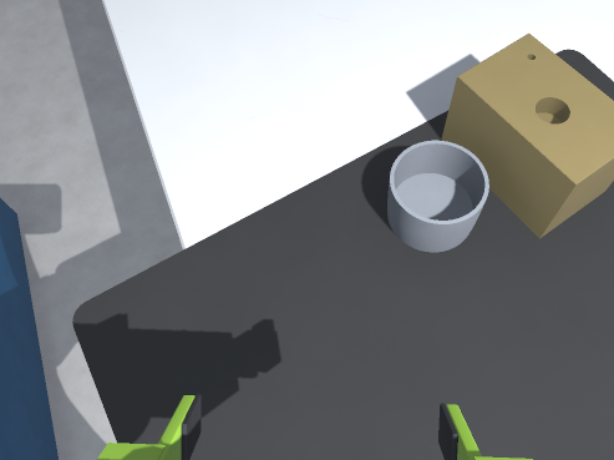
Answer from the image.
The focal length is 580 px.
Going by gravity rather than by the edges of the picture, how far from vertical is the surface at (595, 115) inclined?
90°
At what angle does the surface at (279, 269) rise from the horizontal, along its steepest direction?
0°
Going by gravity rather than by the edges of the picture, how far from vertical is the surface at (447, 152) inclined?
1°
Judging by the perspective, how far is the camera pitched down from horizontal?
63°
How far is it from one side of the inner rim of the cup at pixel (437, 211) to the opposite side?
2 inches
